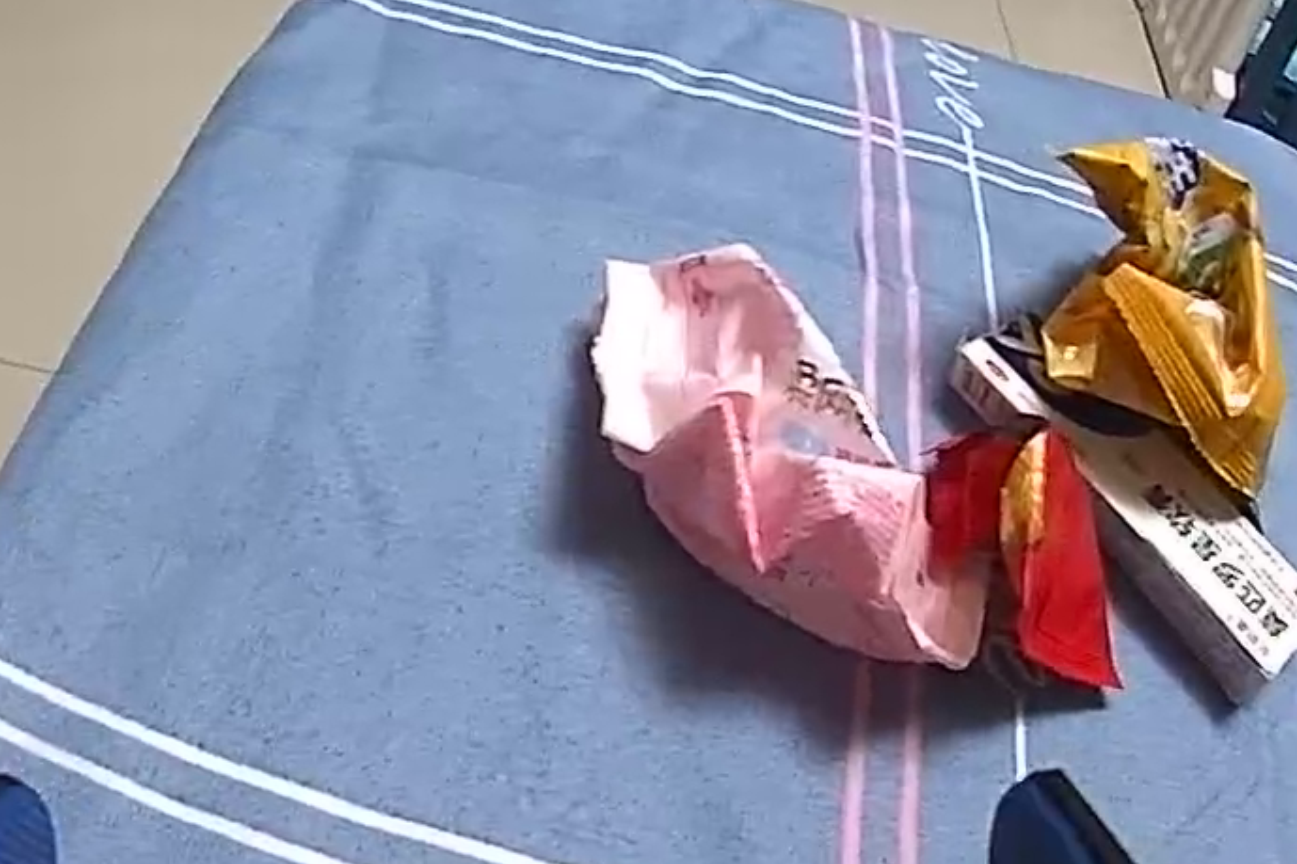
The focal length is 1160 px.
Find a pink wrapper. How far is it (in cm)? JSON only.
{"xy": [755, 452], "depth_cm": 25.1}
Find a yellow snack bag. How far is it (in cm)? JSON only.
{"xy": [1164, 326], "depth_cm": 27.5}
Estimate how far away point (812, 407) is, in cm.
25.9
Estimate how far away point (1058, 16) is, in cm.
153.1
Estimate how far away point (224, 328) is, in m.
0.32
